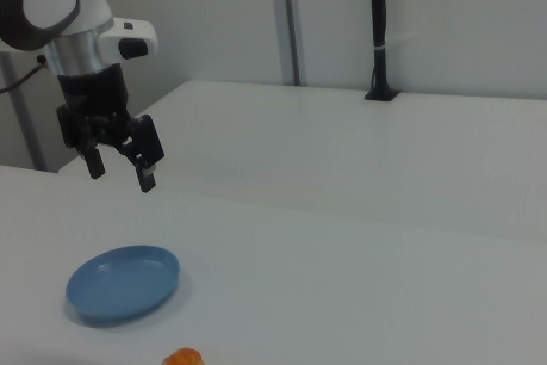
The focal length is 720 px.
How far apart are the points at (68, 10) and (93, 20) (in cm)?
5.8
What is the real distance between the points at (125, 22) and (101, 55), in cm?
6.2
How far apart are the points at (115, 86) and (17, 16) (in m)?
0.17
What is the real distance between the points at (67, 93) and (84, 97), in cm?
2.5
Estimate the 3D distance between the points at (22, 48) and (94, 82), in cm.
12.1
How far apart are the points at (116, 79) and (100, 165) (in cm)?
15.7
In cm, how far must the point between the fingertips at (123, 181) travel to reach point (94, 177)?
4.5
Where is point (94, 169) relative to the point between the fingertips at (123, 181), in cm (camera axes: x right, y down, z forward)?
-4.1, -1.7, 1.1
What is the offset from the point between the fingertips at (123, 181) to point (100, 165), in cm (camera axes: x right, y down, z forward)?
-3.5, -2.4, 1.8
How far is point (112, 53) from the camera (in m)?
0.83
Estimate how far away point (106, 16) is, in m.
0.83
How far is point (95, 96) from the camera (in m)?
0.86
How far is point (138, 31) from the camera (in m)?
0.84
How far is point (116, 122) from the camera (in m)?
0.89
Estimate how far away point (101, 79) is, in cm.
84.9
